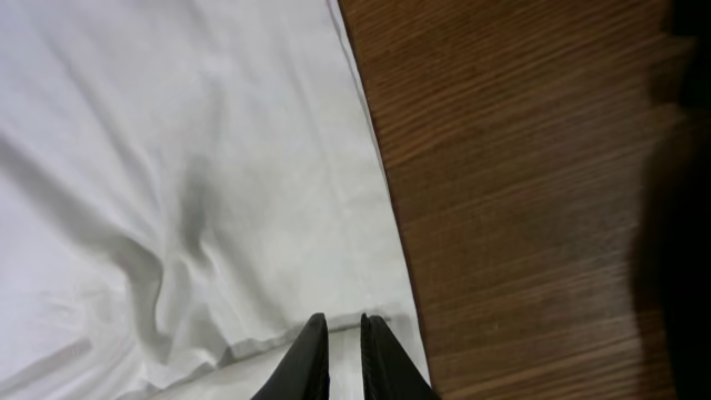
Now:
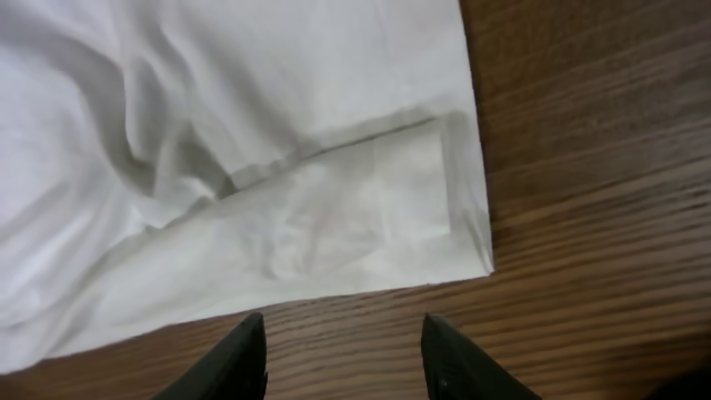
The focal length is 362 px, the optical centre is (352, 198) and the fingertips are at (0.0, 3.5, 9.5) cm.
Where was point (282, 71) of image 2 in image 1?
[282, 276]
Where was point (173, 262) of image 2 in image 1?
out of view
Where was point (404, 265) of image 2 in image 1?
out of view
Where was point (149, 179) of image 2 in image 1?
[166, 349]
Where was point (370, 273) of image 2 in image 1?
out of view
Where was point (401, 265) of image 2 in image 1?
out of view
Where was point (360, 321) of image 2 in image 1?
out of view
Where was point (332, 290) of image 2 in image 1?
out of view
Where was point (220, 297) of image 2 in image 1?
out of view
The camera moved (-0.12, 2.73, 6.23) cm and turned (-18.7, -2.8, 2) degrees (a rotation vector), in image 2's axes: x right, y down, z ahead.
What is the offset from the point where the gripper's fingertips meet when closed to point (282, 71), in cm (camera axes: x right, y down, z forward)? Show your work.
In image 1: (282, 276)
Lens distortion: small
Corrected for the turn = (282, 276) rotated by (18.7, 2.8, -2) degrees = (302, 158)
Parallax in y = 158 - 71 = 87 px
Pixels from centre = 158 - 198 = -40 px
Depth = (focal length * move down - pixels from centre * move ahead) / parallax = (362 * 2.73 - (-40) * 6.23) / 87 = (988.26 - (-249.2)) / 87 = 1237.46 / 87 = 14.2 cm
Right of the camera = (x - centre x) * depth / focal length = (282 - 352) * 14.2 / 362 = -2.7 cm
Down from the camera = (y - centre y) * depth / focal length = (71 - 198) * 14.2 / 362 = -5.0 cm
Offset = (right, down, depth) - fingertips = (-2.7, -5.0, 14.2) - (0.0, 3.5, 9.5) = (-2.7, -8.5, 4.7) cm
Would closing now pinch that exact spot? no
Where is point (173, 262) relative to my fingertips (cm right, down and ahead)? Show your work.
In image 1: out of view, so can't triangulate
Depth: about 18.5 cm
Right of the camera = (x - centre x) * depth / focal length = (173 - 352) * 18.5 / 362 = -9.1 cm
Down from the camera = (y - centre y) * depth / focal length = (262 - 198) * 18.5 / 362 = 3.3 cm
Offset = (right, down, depth) - fingertips = (-9.1, 3.3, 18.5) - (0.0, 3.5, 9.5) = (-9.1, -0.2, 9.0) cm
Would closing now pinch that exact spot? no
